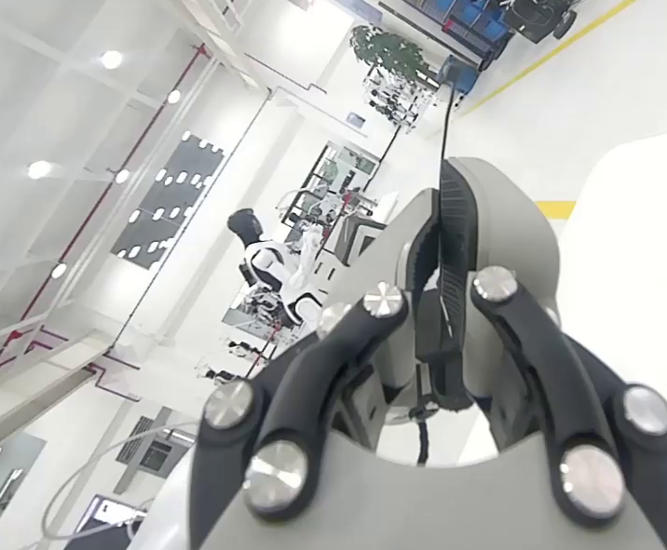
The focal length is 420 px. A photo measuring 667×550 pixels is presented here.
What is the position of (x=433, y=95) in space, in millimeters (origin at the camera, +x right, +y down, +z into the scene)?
(1381, -2516, 5344)

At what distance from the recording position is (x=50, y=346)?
7.347 metres

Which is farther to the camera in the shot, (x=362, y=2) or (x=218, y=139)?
(x=218, y=139)

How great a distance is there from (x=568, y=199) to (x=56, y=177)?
20.328ft

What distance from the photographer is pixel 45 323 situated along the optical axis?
7291mm

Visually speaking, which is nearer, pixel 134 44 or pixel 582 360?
pixel 582 360

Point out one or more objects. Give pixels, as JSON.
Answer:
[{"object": "zip tie", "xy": [446, 140]}]

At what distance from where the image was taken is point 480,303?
8.0 cm

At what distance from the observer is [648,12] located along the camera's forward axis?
1.694m

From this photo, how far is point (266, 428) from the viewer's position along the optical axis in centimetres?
7.4

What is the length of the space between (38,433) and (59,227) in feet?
8.476

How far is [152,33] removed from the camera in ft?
19.033

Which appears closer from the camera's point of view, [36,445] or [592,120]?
[592,120]

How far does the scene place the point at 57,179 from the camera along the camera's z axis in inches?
237.51

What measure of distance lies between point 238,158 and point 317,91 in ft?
5.257

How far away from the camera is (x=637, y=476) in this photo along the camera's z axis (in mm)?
59

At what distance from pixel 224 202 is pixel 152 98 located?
1.834 meters

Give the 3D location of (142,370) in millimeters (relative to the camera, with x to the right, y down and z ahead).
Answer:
(-2458, 1177, 7028)
